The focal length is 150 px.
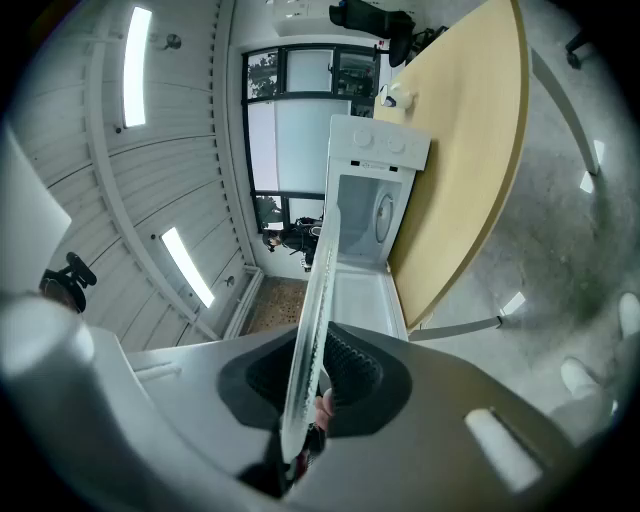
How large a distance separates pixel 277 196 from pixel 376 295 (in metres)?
2.815

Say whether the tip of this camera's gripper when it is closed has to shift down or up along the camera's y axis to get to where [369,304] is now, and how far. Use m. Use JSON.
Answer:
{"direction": "down", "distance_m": 0.095}

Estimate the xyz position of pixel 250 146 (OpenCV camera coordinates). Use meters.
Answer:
(-1.244, -1.909, 2.220)

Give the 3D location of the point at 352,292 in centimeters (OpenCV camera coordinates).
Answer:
(9.8, 11.9, 44.4)

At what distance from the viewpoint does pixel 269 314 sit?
3.070 meters

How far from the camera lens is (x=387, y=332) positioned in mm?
351

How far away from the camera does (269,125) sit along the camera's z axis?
201.7 centimetres

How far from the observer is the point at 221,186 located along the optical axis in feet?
7.357

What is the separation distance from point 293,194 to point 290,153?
733mm

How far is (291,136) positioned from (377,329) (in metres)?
2.840

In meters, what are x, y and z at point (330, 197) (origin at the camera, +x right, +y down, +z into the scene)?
(0.029, -0.159, 0.413)

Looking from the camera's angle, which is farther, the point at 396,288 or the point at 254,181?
the point at 254,181

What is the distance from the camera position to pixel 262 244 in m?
3.192

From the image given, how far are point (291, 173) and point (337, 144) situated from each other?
2535 millimetres

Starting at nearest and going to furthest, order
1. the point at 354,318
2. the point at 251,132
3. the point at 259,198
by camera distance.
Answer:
the point at 354,318 → the point at 251,132 → the point at 259,198

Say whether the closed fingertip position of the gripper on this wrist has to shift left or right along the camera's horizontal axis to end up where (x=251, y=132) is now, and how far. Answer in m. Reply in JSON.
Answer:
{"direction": "left", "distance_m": 1.190}

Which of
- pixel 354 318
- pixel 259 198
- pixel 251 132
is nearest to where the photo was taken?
pixel 354 318

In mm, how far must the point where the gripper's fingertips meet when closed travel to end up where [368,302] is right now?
358

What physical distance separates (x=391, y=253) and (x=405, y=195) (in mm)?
220

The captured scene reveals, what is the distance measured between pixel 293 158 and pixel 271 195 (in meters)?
0.821

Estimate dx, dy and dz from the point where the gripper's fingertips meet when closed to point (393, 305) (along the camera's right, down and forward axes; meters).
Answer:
(0.222, 0.100, 0.298)

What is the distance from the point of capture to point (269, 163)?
2.396 m

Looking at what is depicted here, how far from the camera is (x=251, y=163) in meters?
2.402

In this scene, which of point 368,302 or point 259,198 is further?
point 259,198

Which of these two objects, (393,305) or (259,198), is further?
(259,198)

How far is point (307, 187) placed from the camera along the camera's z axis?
2.605 m

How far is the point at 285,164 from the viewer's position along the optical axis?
2395 mm
